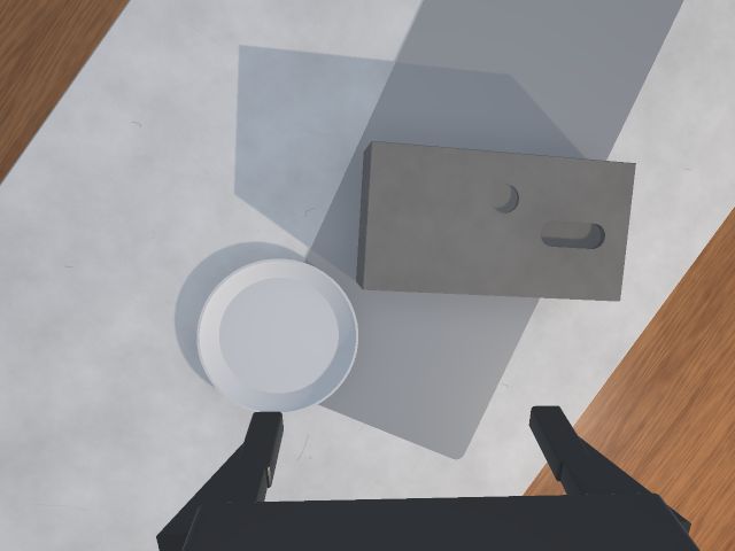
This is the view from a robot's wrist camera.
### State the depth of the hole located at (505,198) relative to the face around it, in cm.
0.3

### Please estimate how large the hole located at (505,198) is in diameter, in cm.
2.3

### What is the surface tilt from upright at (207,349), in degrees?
63

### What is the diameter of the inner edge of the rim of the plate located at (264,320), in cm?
13.2

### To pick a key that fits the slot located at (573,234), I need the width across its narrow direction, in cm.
2.1

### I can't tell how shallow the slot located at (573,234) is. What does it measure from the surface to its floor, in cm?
0.6

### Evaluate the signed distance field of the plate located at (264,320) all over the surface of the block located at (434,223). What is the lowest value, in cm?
1.3

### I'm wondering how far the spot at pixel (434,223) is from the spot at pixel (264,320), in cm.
16.7

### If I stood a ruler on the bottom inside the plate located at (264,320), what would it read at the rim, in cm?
0.7

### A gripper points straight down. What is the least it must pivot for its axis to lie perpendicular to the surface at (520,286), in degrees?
0

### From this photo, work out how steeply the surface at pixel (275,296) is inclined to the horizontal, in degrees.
0

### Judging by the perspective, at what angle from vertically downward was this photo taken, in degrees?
9

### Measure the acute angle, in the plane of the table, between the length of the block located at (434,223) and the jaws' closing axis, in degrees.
5

